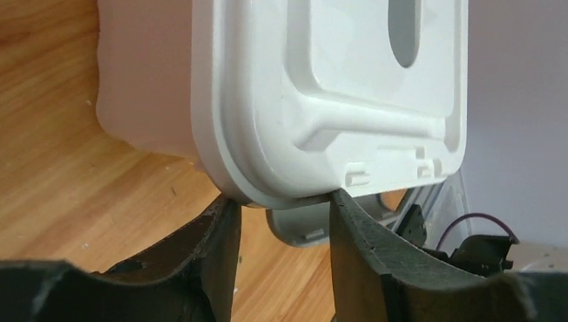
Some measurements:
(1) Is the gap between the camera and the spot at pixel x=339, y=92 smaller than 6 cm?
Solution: No
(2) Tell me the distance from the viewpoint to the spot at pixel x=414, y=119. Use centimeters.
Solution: 18.8 cm
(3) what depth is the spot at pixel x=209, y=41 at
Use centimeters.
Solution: 10.2 cm
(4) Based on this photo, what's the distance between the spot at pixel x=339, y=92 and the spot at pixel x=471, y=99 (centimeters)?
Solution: 61.1 cm
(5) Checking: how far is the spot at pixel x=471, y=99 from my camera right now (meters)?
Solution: 0.652 m
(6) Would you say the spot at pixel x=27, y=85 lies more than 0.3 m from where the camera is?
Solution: No
